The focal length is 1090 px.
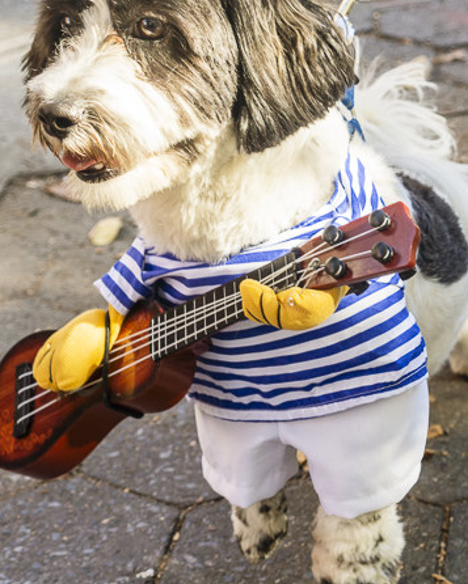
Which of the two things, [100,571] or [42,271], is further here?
[42,271]

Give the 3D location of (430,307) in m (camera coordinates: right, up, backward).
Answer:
(0.41, -0.03, -2.27)

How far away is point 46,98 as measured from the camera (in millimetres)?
1820

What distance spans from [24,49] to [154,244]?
294cm

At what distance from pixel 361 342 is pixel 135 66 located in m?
0.62

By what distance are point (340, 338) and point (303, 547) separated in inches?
28.1

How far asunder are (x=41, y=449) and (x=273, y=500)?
499mm

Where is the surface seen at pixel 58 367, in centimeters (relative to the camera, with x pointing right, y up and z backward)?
(-33, -14, -203)

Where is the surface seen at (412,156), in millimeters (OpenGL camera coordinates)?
(411, 313, -2508)

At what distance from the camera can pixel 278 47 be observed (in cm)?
185

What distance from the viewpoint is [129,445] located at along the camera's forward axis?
9.16ft

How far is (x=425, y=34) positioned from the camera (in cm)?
478

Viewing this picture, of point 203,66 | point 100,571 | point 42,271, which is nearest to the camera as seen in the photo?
point 203,66

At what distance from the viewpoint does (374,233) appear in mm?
1750

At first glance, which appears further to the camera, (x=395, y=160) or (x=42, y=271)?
(x=42, y=271)

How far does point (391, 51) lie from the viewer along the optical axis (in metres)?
4.62

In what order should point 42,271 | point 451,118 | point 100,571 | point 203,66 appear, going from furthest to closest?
1. point 451,118
2. point 42,271
3. point 100,571
4. point 203,66

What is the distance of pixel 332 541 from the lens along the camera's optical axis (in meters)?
2.19

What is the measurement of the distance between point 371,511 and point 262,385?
332 millimetres

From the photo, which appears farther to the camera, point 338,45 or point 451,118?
point 451,118

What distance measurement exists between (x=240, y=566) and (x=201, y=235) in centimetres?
81

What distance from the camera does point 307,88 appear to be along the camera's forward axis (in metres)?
1.86

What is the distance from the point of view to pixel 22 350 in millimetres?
2298
